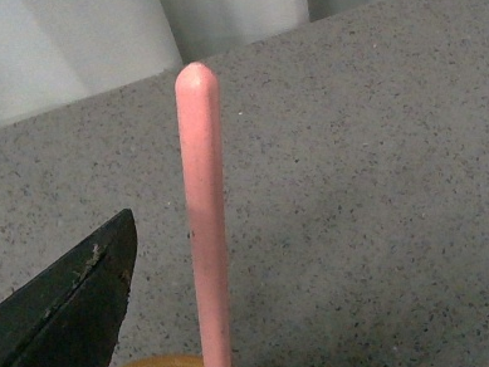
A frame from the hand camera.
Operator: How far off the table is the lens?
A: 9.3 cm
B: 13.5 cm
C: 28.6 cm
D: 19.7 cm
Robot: C
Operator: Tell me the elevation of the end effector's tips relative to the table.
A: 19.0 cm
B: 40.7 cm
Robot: A
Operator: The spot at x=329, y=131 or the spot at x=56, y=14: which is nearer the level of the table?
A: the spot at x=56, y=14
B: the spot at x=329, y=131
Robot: B
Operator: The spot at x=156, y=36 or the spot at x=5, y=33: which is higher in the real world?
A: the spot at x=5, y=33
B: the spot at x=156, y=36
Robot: A
